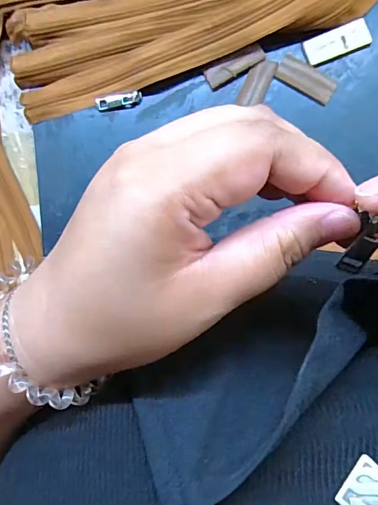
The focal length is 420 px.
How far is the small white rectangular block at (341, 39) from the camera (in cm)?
33.4
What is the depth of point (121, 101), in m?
0.361
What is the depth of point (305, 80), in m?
0.338
